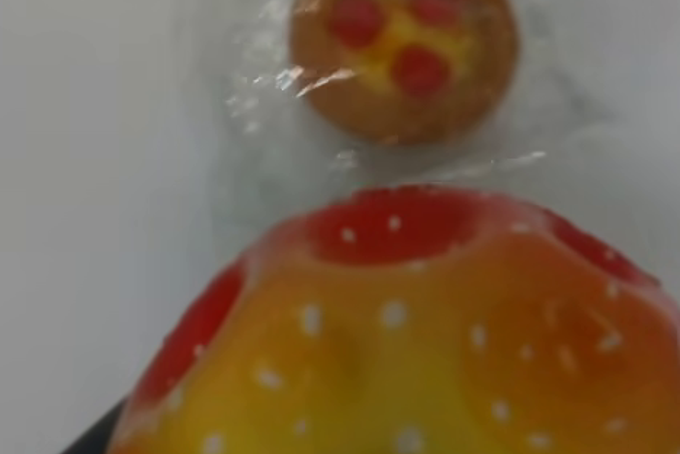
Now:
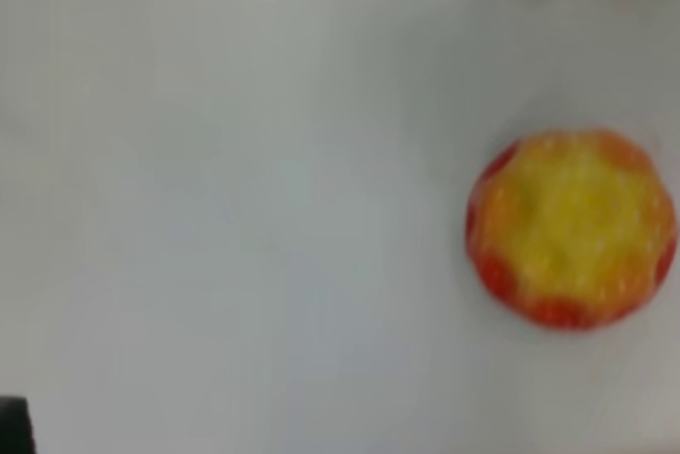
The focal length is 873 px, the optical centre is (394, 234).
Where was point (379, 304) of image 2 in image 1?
out of view
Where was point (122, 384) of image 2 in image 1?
out of view
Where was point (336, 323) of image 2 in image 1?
out of view
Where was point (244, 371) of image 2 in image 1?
out of view
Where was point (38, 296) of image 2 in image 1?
out of view
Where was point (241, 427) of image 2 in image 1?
out of view
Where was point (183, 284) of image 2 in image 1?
out of view
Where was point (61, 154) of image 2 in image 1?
out of view
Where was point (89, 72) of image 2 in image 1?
out of view
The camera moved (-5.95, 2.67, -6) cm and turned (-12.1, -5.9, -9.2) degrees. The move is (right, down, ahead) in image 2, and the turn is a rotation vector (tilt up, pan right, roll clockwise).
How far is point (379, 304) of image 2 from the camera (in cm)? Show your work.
Match in image 1: out of view, so can't triangulate
Depth by eye ≈ 30.6 cm
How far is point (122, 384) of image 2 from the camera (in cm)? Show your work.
Match in image 1: out of view, so can't triangulate
Depth by eye ≈ 30.9 cm
